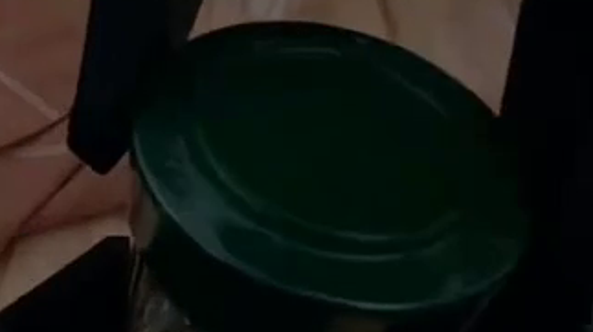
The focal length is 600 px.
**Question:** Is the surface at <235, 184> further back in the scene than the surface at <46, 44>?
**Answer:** No.

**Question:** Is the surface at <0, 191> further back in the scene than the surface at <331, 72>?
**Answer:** Yes.

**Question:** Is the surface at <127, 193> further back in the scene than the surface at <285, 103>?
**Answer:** Yes.

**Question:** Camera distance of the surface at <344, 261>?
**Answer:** Approx. 2.4 inches.

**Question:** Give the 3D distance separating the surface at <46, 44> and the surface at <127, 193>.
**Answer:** Approx. 5.2 inches.

